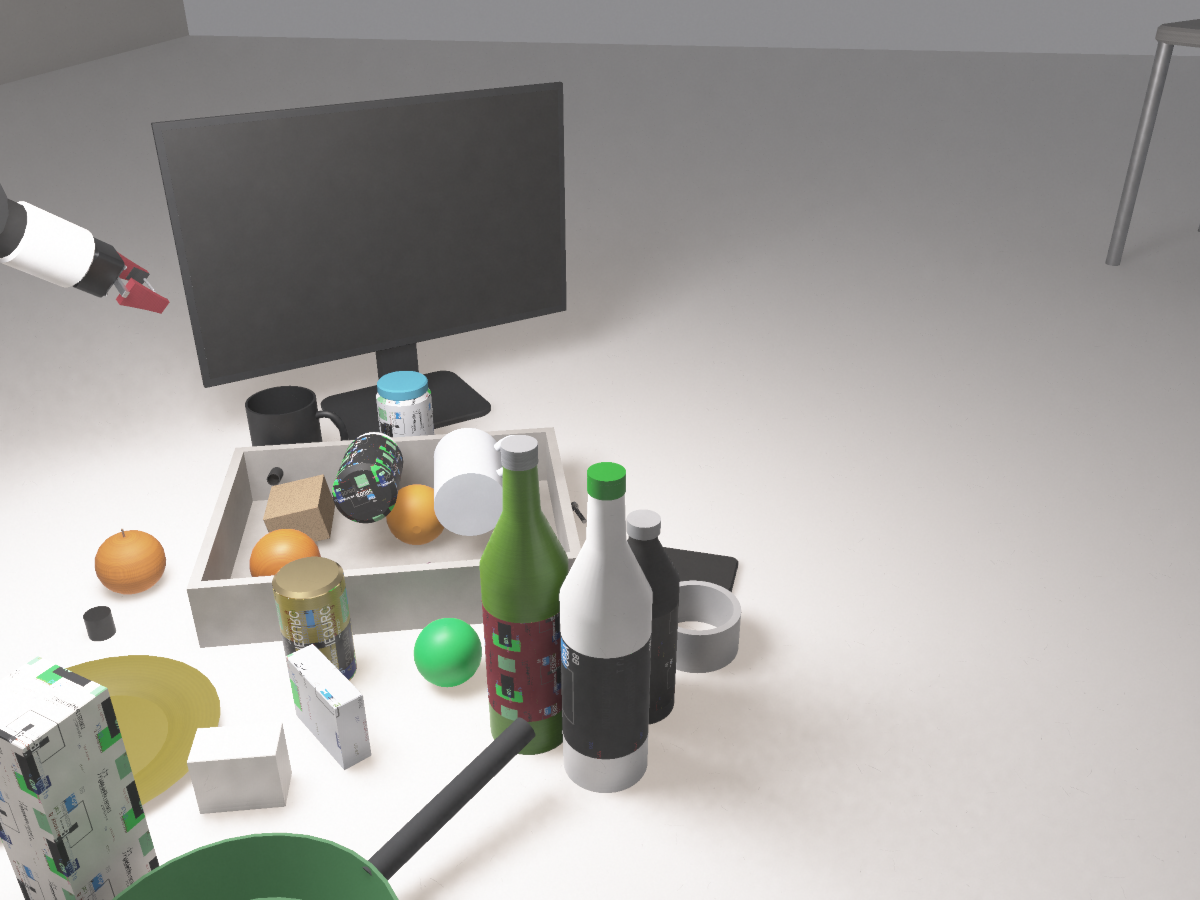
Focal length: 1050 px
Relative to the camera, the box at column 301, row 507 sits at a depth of 1.22 m.
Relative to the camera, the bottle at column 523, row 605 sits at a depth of 0.87 m.
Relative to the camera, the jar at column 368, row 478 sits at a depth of 1.15 m.
